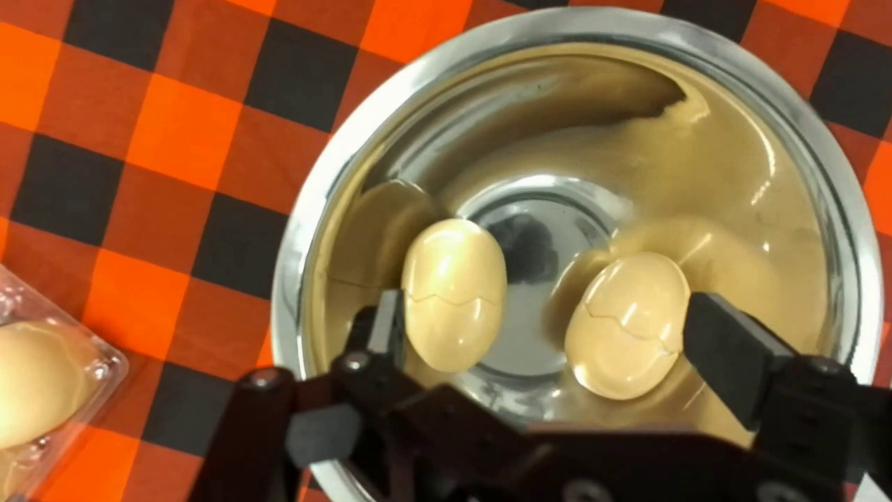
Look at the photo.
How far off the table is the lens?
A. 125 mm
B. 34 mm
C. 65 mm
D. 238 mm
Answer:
D.
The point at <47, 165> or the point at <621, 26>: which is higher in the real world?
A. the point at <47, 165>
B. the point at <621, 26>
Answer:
B.
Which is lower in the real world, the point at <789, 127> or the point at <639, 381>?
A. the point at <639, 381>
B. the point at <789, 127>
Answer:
A.
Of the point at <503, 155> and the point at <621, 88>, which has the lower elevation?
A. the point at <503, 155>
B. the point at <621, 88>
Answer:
A.
